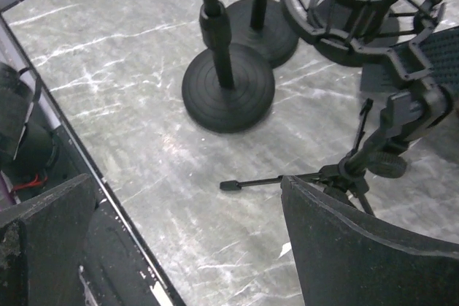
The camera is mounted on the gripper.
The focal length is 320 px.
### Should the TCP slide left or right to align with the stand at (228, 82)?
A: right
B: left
A

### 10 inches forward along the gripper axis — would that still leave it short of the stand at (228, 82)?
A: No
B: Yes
A

